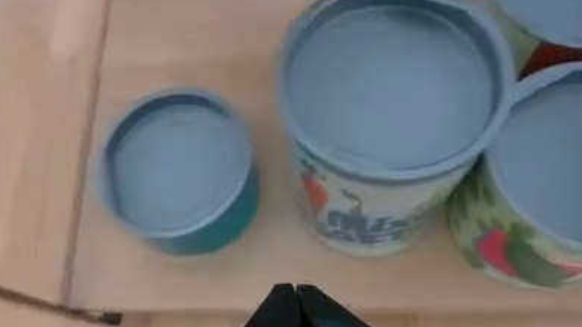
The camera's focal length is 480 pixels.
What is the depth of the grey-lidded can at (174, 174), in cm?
18.6
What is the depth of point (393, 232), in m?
0.172
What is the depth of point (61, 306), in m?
0.255
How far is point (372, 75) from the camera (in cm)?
14.1
